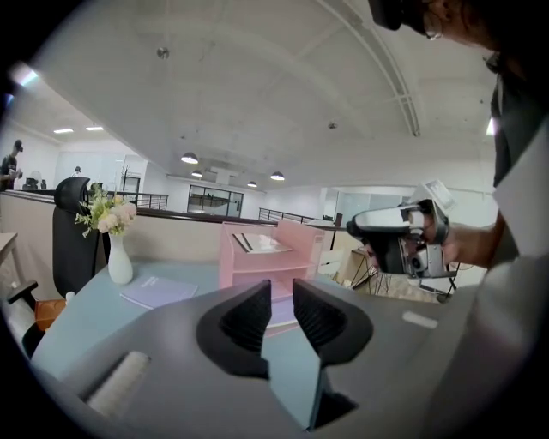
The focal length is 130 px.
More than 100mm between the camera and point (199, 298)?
No.
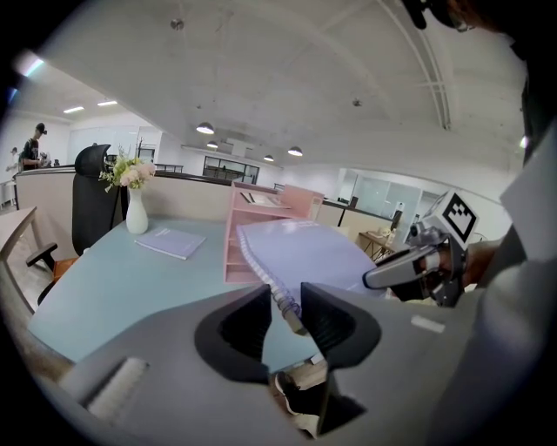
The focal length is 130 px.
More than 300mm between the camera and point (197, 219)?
Yes.
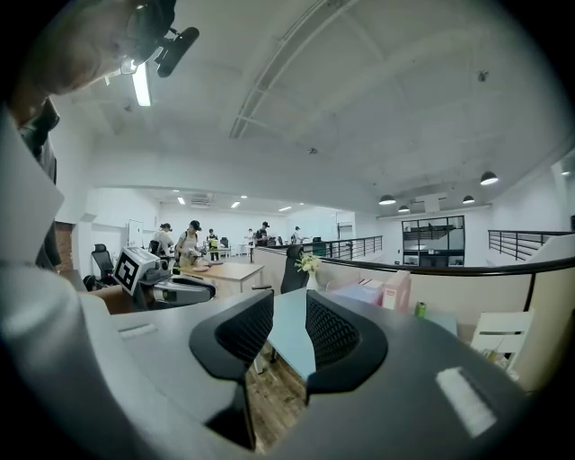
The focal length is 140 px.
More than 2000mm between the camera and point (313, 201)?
Yes.
